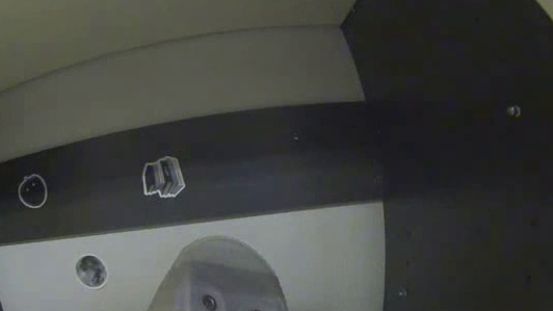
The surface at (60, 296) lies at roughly 29 centimeters from the camera.
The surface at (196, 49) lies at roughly 35 centimeters from the camera.
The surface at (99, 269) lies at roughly 30 centimeters from the camera.
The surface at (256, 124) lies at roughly 35 centimeters from the camera.
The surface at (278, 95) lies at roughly 35 centimeters from the camera.
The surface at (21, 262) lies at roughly 29 centimeters from the camera.
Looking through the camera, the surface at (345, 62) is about 37 centimeters away.
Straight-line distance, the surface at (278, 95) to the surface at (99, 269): 29 centimeters.
